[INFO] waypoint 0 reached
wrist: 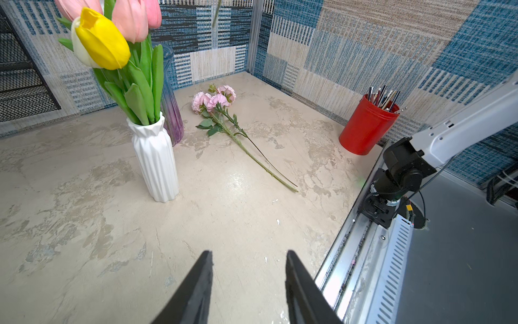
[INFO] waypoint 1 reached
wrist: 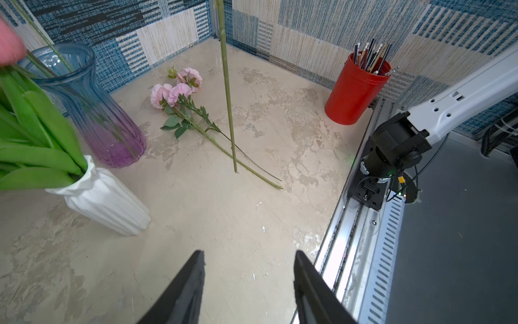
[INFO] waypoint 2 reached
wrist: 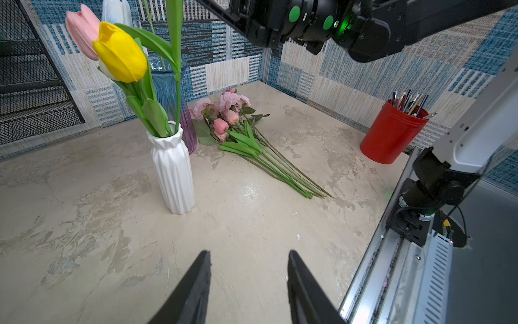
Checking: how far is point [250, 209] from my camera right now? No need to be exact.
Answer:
The camera is 41 cm from point [250, 209].
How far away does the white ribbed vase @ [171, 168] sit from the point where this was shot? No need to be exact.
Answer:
The depth is 29 cm.
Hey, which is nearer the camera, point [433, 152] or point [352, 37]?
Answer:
Should be point [352, 37].
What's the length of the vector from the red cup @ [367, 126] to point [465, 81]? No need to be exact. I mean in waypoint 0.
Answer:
Roughly 28 cm.
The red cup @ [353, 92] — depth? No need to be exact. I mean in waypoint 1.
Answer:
Looks like 47 cm.
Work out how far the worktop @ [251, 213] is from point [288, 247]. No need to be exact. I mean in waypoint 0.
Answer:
Roughly 10 cm.
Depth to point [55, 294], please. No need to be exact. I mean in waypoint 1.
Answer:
I'd estimate 30 cm.
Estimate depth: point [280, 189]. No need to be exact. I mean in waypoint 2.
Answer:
Maybe 46 cm.
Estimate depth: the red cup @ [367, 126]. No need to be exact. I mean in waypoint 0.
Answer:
I'd say 55 cm.
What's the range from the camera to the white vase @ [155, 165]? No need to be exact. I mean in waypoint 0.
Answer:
The depth is 31 cm.
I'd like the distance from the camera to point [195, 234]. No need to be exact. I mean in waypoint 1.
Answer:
Maybe 36 cm.
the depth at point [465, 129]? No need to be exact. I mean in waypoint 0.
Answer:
Roughly 33 cm from the viewpoint.
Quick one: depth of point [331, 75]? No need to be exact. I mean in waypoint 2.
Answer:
Approximately 76 cm.
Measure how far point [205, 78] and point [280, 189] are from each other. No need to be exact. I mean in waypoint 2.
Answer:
Somewhere around 57 cm.
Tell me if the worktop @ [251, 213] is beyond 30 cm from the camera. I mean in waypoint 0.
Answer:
yes
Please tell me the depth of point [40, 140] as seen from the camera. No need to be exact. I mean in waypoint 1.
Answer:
I'd estimate 17 cm.
